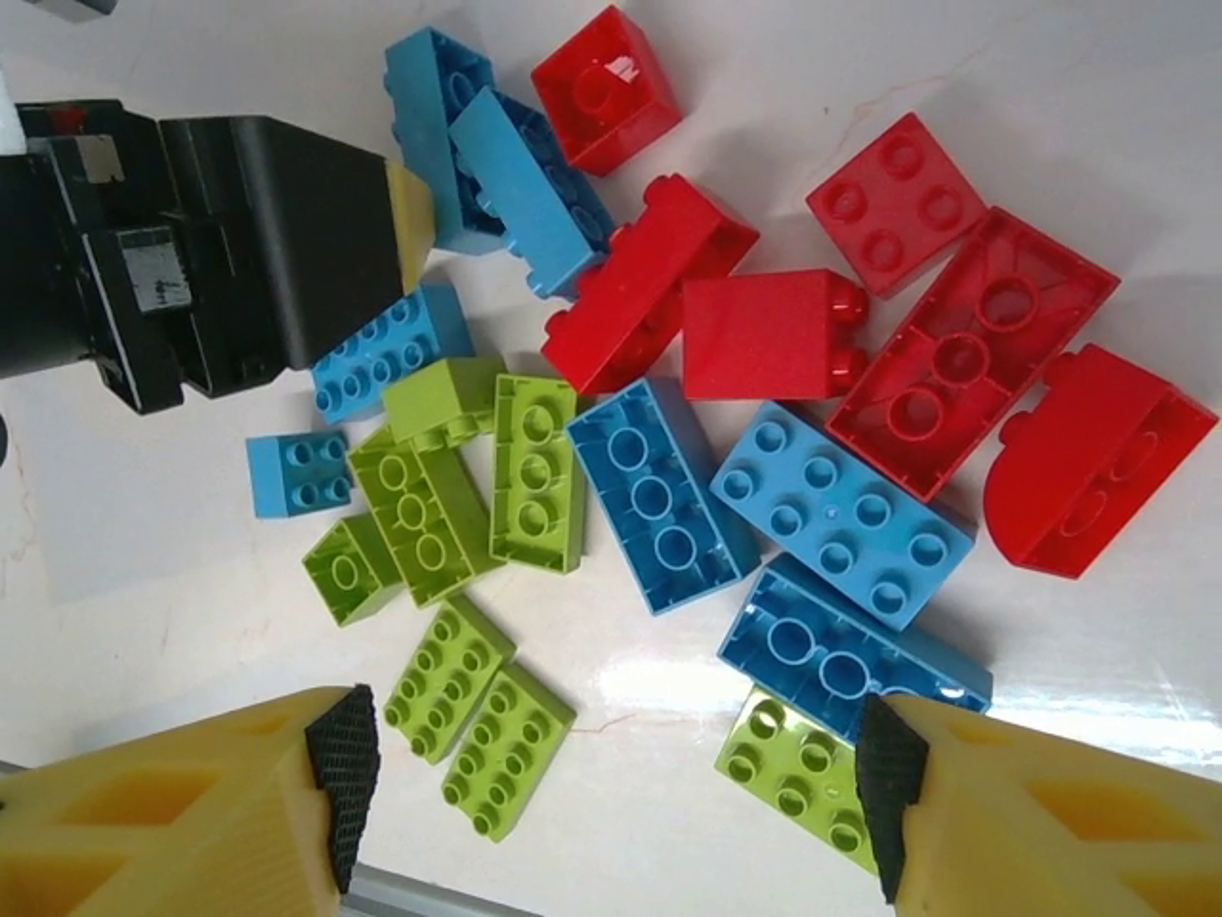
Q: Would cropping away the right half of the photo leave the small light blue lego at [417, 333] in it? Return JSON.
A: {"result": "yes"}
Q: If the photo were flipped vertically, which side would the small light blue lego at [417, 333] be on, left or right? Return JSON.
A: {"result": "left"}
